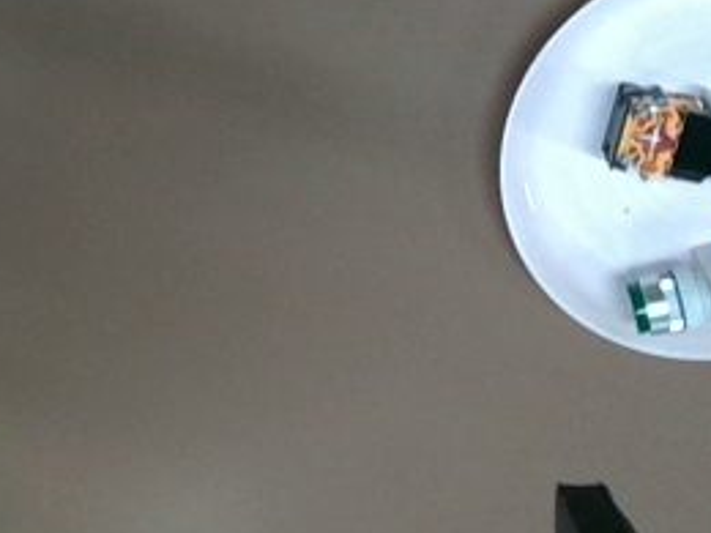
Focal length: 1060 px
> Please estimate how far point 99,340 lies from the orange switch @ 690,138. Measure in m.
about 0.294 meters
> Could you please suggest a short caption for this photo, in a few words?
Small parts on a white plate
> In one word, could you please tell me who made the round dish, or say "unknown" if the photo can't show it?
Unknown
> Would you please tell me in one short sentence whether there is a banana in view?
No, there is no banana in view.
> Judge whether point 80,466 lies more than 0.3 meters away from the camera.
yep
